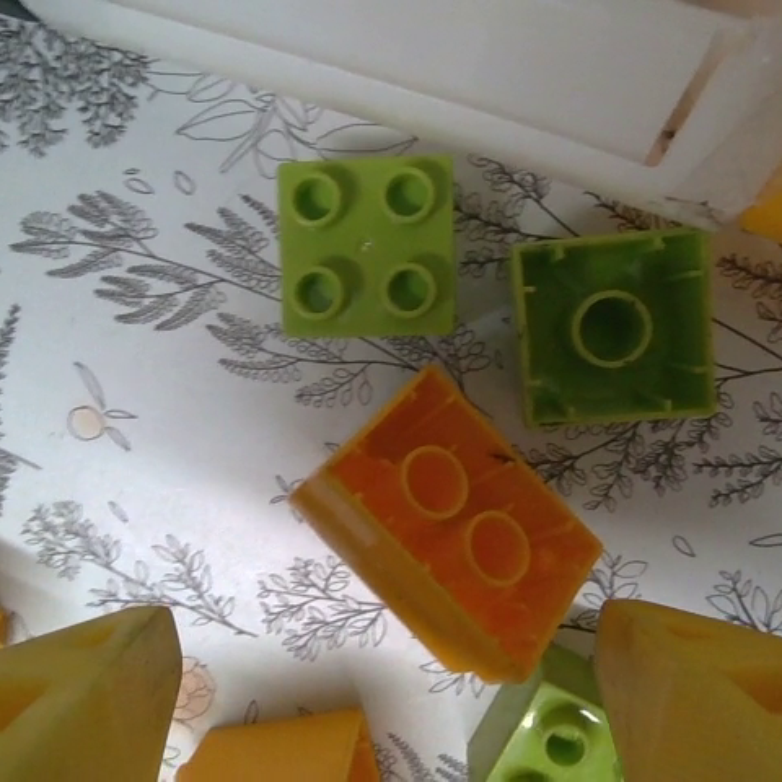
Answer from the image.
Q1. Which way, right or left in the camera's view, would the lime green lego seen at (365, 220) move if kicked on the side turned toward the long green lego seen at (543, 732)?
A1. left

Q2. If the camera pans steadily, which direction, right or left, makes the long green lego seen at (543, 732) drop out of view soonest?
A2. left

